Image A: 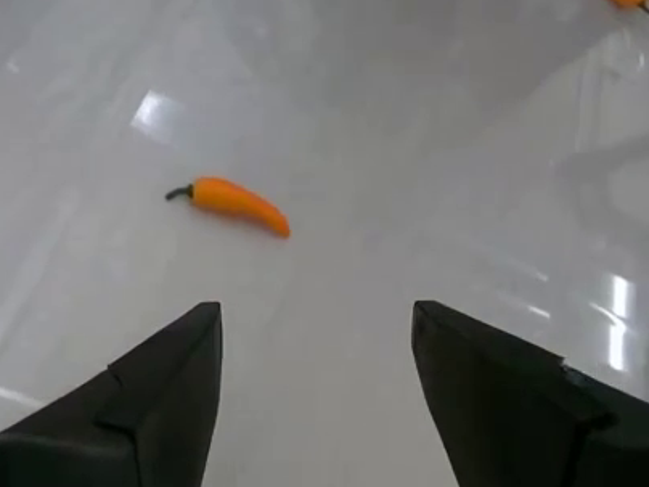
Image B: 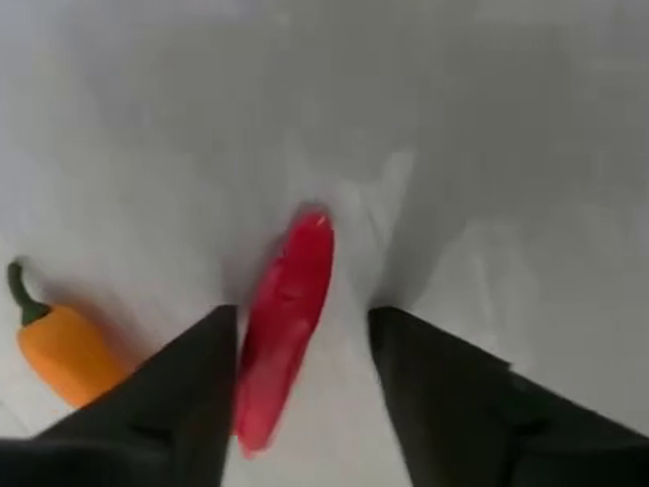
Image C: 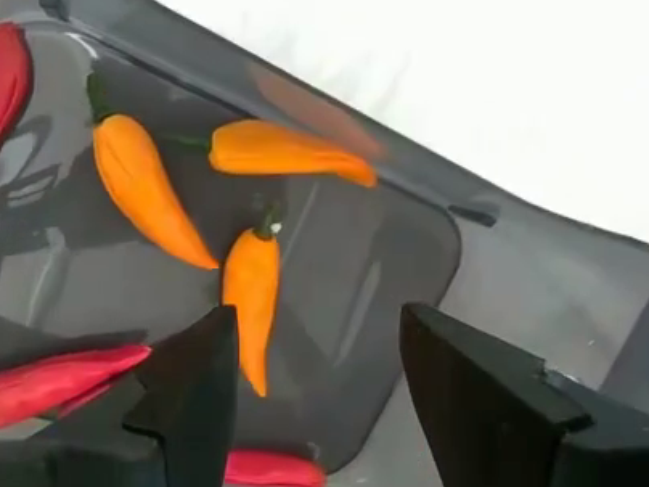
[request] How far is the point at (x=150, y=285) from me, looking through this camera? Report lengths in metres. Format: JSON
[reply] {"value_m": 0.165}
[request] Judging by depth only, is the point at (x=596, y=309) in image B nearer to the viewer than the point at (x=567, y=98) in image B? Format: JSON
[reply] {"value": false}
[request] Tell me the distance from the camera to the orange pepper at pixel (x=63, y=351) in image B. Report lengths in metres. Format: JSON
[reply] {"value_m": 0.102}
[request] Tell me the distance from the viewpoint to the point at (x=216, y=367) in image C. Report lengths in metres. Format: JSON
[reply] {"value_m": 0.082}
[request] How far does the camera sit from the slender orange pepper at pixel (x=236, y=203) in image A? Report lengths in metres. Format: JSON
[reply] {"value_m": 0.247}
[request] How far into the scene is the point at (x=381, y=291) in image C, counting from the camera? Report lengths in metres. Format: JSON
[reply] {"value_m": 0.198}
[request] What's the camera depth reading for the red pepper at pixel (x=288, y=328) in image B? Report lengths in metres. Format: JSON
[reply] {"value_m": 0.097}
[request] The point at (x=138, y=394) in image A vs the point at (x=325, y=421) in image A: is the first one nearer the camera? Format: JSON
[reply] {"value": true}
